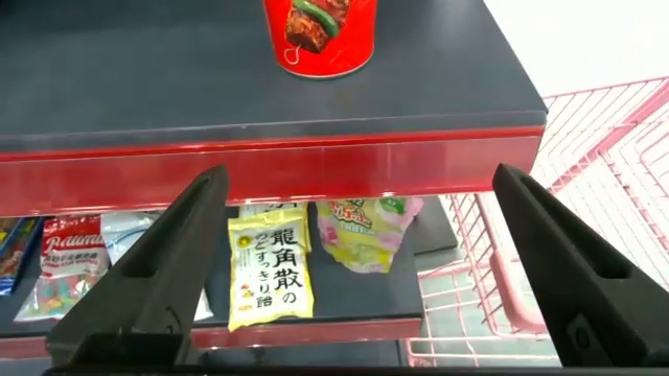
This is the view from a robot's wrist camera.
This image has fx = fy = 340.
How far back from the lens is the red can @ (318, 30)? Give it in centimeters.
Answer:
18.4 cm
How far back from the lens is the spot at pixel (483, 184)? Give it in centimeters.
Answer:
20.7 cm
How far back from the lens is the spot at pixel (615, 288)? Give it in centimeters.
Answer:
7.1 cm
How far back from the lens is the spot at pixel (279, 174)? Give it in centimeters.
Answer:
20.1 cm
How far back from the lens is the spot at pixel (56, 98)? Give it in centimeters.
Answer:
21.7 cm
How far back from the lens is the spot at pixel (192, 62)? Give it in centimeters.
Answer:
23.1 cm
